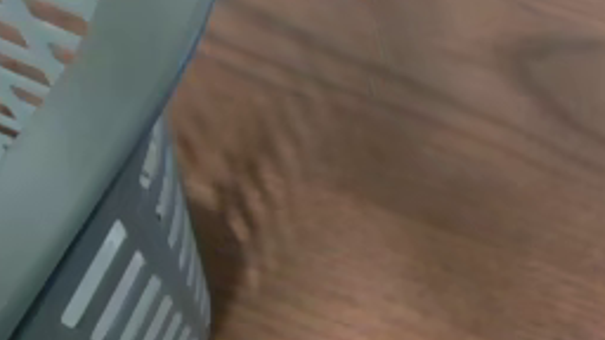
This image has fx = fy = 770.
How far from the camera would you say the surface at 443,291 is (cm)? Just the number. 38.9
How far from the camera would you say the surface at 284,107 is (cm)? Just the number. 44.0
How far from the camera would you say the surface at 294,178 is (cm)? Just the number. 42.1
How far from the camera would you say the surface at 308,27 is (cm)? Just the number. 46.2
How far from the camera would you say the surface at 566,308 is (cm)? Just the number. 38.1
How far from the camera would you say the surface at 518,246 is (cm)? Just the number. 39.6
